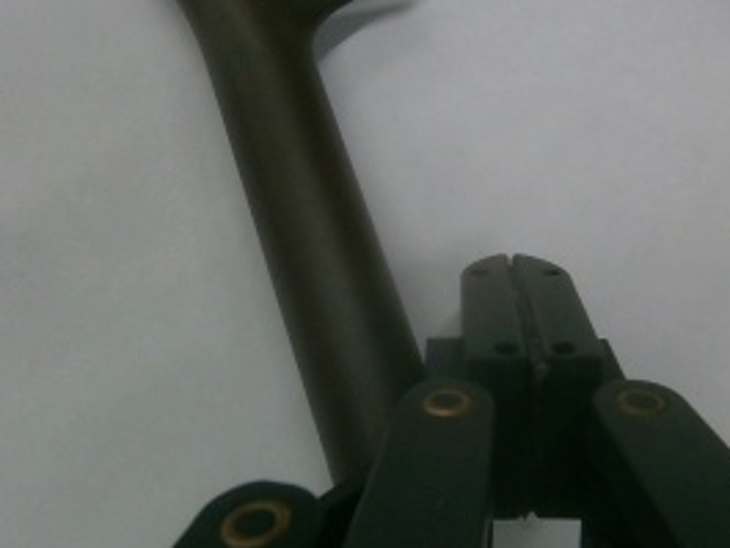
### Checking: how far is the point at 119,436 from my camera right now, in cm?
roughly 10.5 centimeters

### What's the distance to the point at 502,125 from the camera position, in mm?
roughly 123 millimeters

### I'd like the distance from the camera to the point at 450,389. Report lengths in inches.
roughly 2.8 inches

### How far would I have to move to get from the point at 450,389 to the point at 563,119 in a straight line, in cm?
roughly 7.9 centimeters

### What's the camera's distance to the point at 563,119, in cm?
roughly 12.4 centimeters

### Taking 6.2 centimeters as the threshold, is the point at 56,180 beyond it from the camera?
yes

